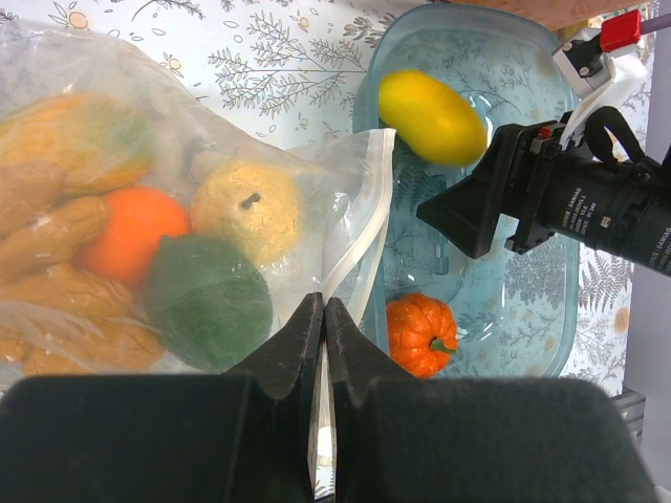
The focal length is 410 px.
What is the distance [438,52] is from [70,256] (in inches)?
14.96

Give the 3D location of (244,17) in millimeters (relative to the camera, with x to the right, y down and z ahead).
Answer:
(-65, -189, 323)

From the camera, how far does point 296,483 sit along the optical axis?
6.6cm

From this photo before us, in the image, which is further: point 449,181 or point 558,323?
point 558,323

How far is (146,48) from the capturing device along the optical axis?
0.963ft

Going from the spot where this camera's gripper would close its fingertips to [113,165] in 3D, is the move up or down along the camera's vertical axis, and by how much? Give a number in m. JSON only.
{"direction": "up", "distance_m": 0.071}

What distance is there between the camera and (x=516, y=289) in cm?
50.5

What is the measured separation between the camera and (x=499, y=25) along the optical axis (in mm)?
347

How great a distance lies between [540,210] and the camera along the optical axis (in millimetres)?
294

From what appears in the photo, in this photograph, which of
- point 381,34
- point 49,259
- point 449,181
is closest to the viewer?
point 49,259

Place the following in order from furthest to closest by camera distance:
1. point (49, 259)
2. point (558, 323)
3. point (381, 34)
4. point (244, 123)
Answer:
point (558, 323) → point (381, 34) → point (244, 123) → point (49, 259)

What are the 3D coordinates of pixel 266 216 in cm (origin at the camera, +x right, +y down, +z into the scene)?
(-3.6, -2.3, 24.4)

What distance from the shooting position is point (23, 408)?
3.2cm

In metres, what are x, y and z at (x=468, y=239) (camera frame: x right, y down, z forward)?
(0.112, -0.013, 0.326)

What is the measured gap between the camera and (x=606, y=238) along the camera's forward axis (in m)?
0.271

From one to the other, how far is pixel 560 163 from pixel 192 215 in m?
0.249

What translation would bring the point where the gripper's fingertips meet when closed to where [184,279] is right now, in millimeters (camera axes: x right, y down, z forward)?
(-75, -5, 69)

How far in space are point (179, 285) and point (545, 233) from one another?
27.2 cm

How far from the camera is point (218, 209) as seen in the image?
23.9cm

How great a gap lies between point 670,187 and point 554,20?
9.79 inches

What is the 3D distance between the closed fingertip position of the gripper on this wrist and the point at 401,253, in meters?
0.279

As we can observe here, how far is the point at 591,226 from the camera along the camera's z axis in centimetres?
27.5

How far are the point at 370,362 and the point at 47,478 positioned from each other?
6.4 centimetres

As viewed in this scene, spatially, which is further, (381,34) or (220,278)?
(381,34)

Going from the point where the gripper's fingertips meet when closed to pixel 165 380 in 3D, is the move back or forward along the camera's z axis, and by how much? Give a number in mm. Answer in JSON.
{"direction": "back", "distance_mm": 116}

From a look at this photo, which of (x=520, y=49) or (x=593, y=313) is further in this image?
(x=593, y=313)

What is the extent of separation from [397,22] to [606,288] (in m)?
0.524
